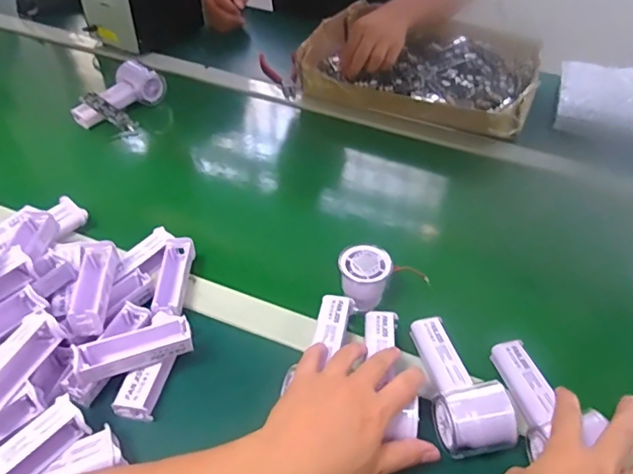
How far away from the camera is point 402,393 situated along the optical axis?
16.63 inches

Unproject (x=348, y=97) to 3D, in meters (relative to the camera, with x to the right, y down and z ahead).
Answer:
(0.053, -0.232, 0.864)

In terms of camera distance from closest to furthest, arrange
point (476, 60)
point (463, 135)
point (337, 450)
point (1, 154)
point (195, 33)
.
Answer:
point (337, 450) < point (463, 135) < point (476, 60) < point (195, 33) < point (1, 154)

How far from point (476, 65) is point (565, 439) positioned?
2.378ft

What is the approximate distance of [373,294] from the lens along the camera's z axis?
0.559 meters

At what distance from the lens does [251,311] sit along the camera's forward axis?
58.4 centimetres

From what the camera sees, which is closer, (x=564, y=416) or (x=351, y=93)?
(x=564, y=416)

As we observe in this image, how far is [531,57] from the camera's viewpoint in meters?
0.905

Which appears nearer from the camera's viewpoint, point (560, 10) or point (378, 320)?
point (378, 320)

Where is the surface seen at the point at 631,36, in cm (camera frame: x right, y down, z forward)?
(109.1, -69.6, 173.0)

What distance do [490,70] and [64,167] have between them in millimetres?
1524

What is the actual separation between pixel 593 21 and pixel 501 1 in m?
0.330

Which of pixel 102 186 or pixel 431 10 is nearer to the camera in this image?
pixel 431 10

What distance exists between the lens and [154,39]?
99.2cm

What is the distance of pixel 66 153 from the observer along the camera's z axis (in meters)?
1.839

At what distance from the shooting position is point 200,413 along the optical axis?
493 mm

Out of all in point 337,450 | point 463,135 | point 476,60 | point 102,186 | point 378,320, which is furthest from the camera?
point 102,186

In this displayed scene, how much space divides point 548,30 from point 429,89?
1.273m

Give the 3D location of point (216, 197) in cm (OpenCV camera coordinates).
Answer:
(-38.8, -15.6, 208.7)

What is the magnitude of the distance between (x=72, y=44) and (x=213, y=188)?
0.984 meters

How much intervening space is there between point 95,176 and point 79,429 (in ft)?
5.387

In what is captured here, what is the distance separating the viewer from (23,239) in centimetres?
58.3

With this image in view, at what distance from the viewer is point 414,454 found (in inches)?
16.32
